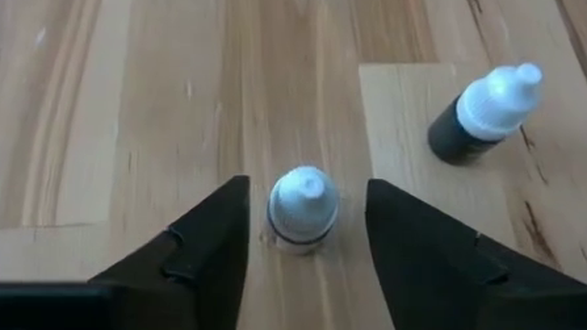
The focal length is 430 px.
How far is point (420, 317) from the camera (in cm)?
7.7
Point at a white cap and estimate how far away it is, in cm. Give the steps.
Pixel: (500, 97)
Endpoints: (468, 132), (535, 65)
Span in pixels = sqrt((535 - 468)^2 + (132 - 65)^2) = 95 px
Real span: about 2.6 cm
Depth = focal length * real span / span in pixels = 430 * 2.6 / 95 = 11.8 cm
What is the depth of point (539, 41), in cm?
16.8
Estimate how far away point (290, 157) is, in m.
0.147
